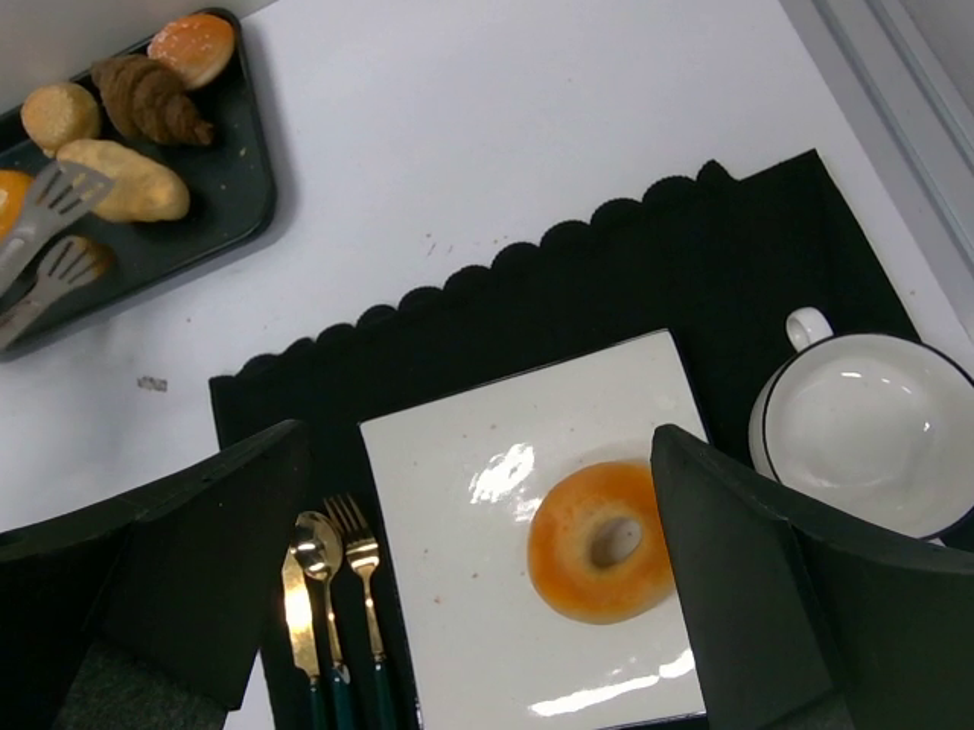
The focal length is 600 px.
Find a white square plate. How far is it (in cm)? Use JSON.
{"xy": [443, 610], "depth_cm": 37.1}
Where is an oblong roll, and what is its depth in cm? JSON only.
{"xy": [130, 181], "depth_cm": 48.7}
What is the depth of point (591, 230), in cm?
41.2
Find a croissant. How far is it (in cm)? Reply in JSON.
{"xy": [149, 99], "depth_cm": 48.4}
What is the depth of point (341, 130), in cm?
49.1
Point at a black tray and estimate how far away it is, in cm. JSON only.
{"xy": [230, 199], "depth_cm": 50.2}
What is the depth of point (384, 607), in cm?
38.9
